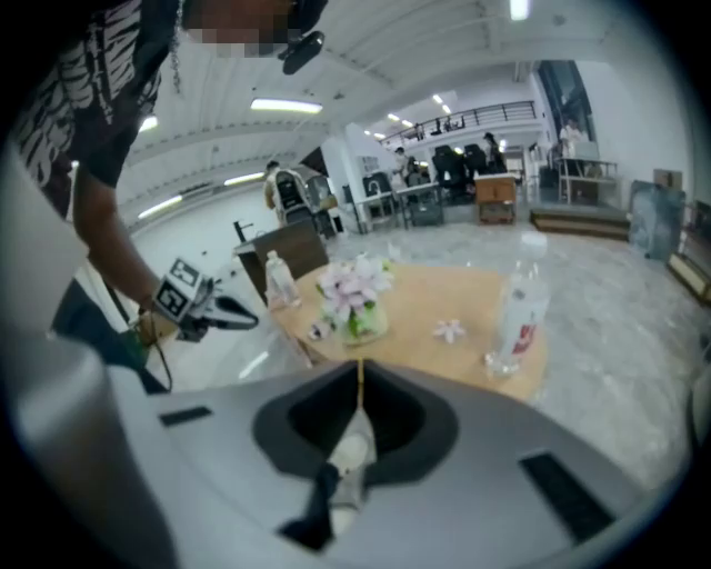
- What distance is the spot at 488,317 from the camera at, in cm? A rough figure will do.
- That's 33 centimeters.
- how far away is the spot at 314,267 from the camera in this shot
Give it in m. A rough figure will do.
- Estimated at 1.26 meters.
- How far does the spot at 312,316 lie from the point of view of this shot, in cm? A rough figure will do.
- It's roughly 55 centimeters from the lens.
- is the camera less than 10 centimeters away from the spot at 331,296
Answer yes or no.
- no
